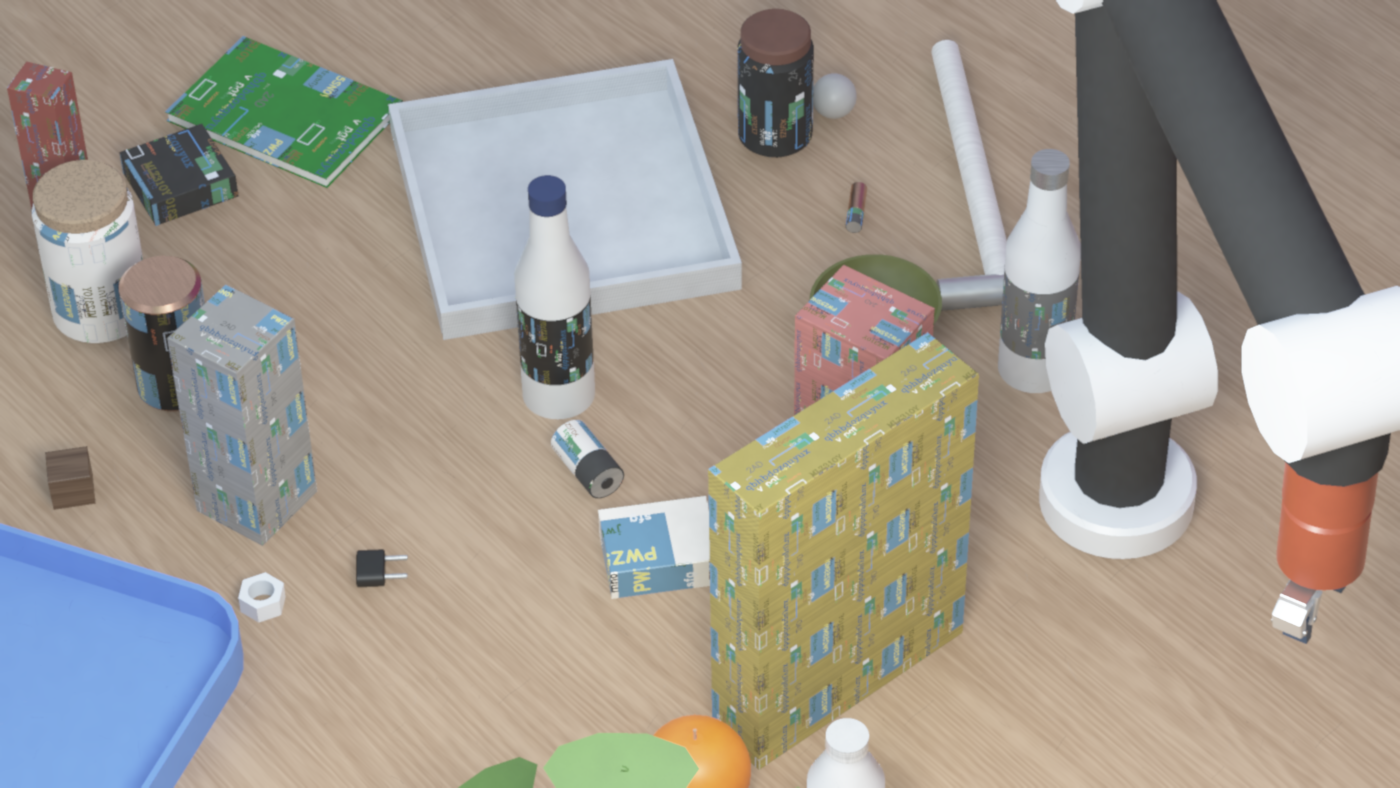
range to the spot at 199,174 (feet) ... 10.2
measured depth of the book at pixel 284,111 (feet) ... 10.5
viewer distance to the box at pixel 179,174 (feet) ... 10.2
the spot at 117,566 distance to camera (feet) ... 9.2
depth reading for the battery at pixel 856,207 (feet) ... 10.2
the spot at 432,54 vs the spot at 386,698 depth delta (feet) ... 1.7
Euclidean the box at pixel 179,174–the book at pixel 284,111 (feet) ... 0.4
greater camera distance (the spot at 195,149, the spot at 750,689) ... spot at 195,149
